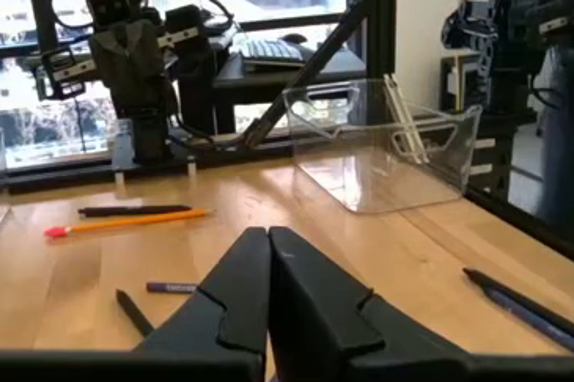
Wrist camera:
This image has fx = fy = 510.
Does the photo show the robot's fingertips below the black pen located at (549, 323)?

no

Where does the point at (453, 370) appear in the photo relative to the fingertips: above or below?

below

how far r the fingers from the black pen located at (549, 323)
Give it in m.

0.362

